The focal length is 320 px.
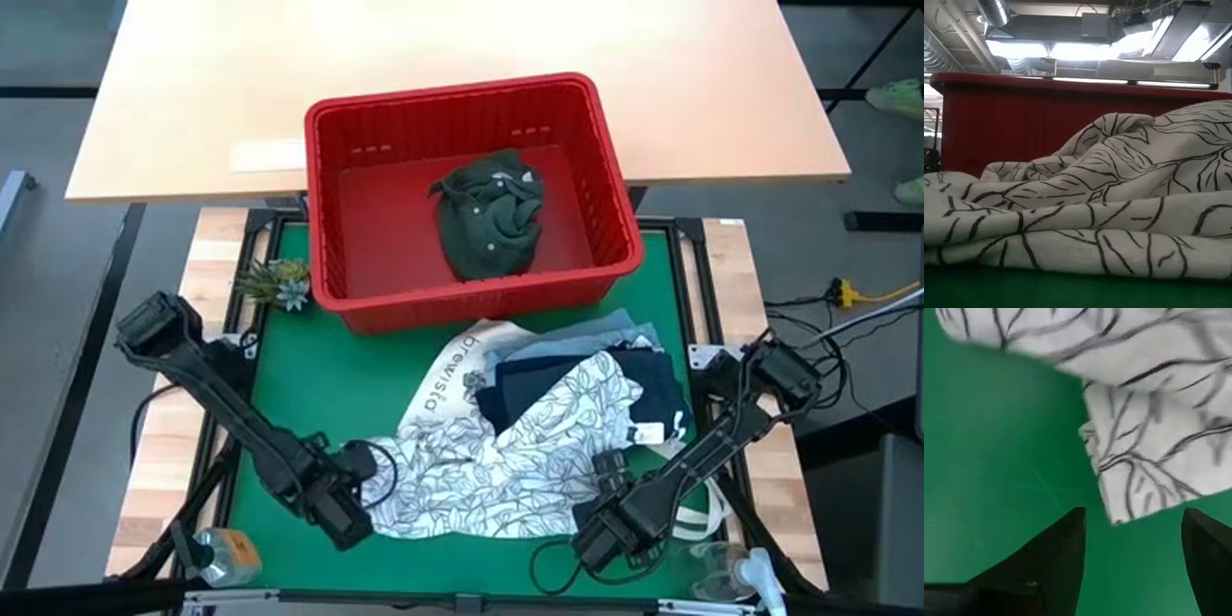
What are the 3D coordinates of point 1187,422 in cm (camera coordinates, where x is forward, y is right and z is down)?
(12.4, 4.4, -1.6)

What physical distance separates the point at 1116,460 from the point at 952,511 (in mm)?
83

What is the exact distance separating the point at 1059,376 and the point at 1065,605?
0.320ft

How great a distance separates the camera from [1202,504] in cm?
15.4

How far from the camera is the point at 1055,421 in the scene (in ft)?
0.48

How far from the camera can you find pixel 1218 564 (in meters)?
0.07

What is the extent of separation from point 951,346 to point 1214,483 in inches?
4.92

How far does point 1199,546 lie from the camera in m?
0.09

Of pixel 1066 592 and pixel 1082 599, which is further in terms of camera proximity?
pixel 1082 599

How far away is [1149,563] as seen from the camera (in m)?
0.16

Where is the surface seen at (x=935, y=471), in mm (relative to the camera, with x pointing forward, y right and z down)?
(150, -66, 5)

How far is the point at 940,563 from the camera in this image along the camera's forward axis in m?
0.16

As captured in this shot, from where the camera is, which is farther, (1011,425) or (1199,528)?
(1011,425)

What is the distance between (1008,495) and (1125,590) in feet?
0.26

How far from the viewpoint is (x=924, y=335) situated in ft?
0.45

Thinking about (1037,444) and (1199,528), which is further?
(1037,444)

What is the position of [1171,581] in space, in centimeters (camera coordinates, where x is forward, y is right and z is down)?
(16.4, 5.0, 6.4)

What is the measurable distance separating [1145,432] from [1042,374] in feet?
0.17

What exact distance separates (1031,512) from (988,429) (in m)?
0.04

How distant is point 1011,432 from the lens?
0.15m

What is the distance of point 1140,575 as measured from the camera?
0.534 ft
